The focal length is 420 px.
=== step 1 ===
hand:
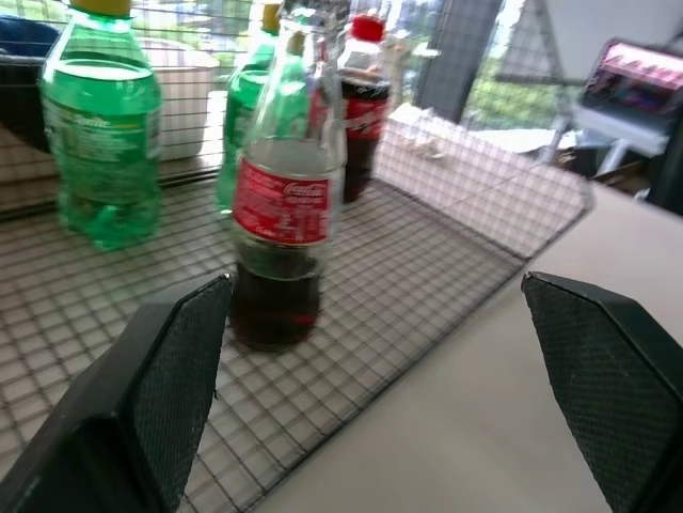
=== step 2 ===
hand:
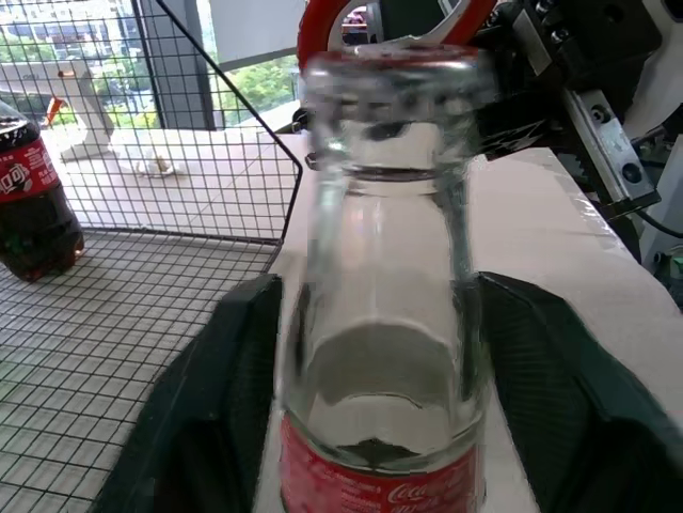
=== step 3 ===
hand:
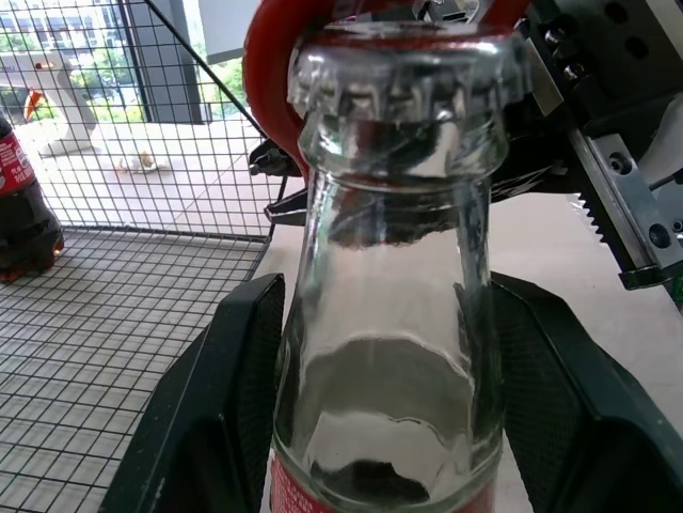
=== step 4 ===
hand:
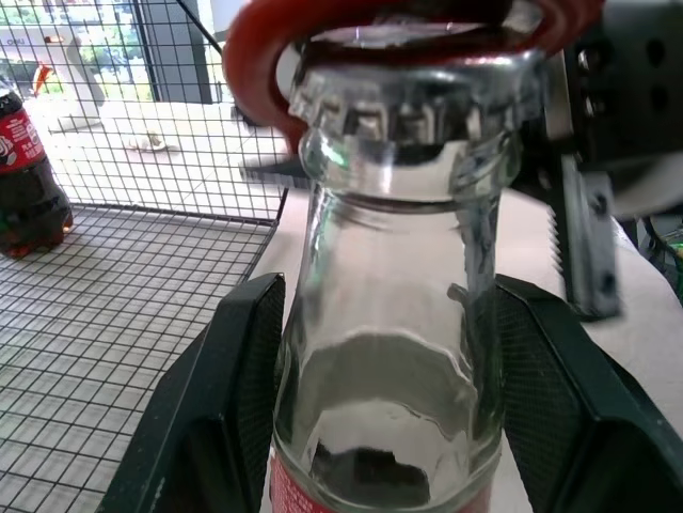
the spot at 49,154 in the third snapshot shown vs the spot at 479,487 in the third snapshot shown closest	spot at 479,487 in the third snapshot shown
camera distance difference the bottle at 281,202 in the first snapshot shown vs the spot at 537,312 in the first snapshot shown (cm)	10.7
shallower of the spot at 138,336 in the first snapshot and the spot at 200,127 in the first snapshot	spot at 138,336 in the first snapshot
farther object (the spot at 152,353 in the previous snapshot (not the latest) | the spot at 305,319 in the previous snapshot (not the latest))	spot at 152,353 in the previous snapshot (not the latest)
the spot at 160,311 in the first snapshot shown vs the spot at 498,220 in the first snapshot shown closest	spot at 160,311 in the first snapshot shown
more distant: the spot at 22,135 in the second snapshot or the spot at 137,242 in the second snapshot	spot at 137,242 in the second snapshot
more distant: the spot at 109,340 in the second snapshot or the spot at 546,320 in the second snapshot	spot at 109,340 in the second snapshot
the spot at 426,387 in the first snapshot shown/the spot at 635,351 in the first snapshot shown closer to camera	spot at 635,351 in the first snapshot shown
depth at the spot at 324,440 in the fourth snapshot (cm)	7.6
